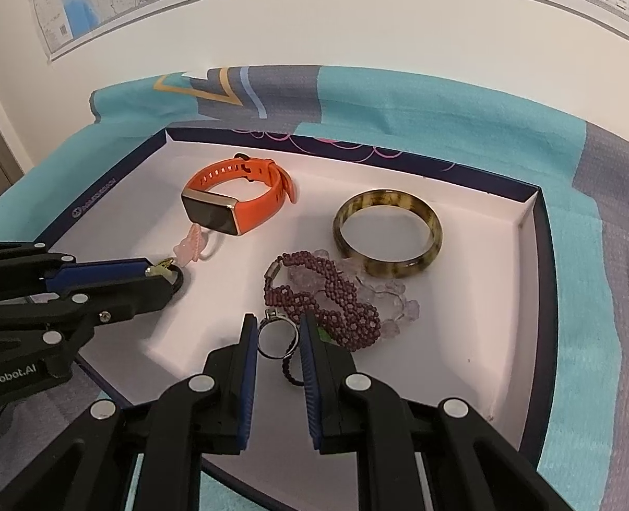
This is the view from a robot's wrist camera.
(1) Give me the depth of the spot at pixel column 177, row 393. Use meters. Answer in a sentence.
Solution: In this image, the depth of the spot at pixel column 177, row 393 is roughly 0.072 m.
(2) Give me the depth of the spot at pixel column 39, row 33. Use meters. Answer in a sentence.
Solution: In this image, the depth of the spot at pixel column 39, row 33 is roughly 0.356 m.
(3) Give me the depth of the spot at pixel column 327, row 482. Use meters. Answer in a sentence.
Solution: In this image, the depth of the spot at pixel column 327, row 482 is roughly 0.100 m.
